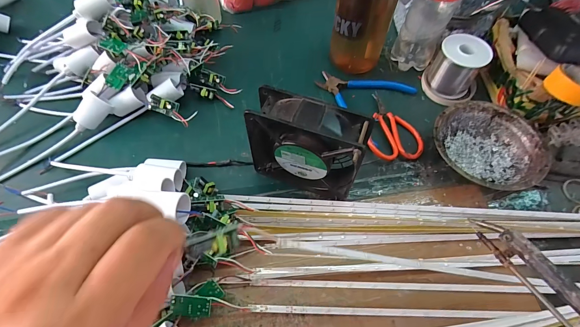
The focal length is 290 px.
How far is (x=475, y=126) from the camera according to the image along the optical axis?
40.0 centimetres

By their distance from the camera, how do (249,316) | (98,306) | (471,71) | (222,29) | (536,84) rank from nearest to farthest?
1. (98,306)
2. (249,316)
3. (536,84)
4. (471,71)
5. (222,29)

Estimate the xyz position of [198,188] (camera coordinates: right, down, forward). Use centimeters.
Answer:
(-10.9, 2.9, 34.3)

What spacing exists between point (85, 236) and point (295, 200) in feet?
0.80

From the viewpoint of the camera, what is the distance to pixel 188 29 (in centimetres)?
47.5

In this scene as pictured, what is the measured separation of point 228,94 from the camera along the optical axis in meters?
0.43

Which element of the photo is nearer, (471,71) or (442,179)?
(442,179)

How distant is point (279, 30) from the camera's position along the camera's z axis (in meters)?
0.51

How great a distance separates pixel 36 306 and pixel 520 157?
0.47 m

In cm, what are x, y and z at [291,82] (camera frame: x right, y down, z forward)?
(0.2, -12.6, 45.1)

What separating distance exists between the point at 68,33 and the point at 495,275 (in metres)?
0.58

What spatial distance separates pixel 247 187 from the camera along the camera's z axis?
1.200 feet

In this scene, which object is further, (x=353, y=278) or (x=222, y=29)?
(x=222, y=29)

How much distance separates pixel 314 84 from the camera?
44.9 cm

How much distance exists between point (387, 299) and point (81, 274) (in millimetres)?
279

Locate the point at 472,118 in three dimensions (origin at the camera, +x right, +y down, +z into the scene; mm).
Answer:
(251, -62, 396)

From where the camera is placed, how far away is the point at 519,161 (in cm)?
36.7

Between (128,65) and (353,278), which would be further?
(128,65)

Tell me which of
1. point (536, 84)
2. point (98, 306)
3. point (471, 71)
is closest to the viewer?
point (98, 306)

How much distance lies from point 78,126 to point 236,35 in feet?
0.93

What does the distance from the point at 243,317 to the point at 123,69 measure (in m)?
0.35

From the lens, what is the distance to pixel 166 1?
0.48m

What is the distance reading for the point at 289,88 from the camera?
448 mm
